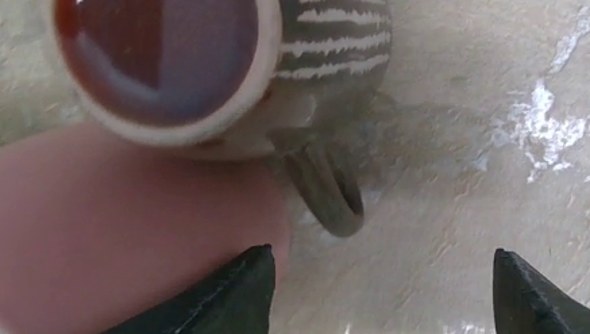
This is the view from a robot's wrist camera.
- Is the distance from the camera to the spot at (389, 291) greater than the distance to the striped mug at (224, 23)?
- yes
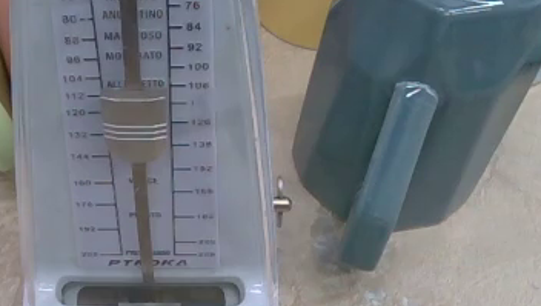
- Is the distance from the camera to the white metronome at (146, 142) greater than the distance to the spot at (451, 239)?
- no
